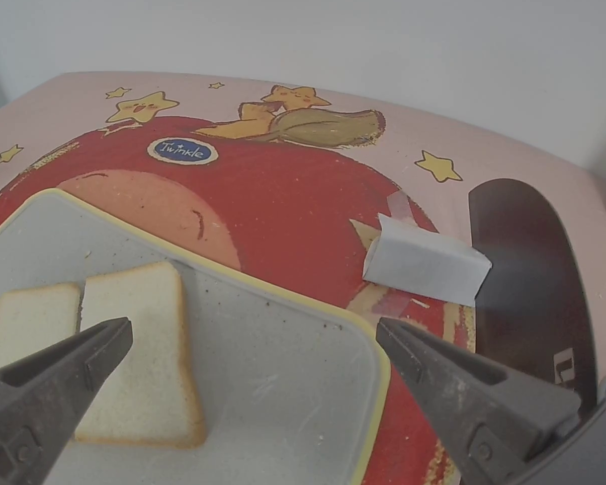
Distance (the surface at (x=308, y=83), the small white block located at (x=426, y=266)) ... 257 mm.
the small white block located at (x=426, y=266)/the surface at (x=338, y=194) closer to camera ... The small white block located at (x=426, y=266).
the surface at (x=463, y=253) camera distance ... 125 mm.
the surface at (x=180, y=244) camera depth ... 136 mm.
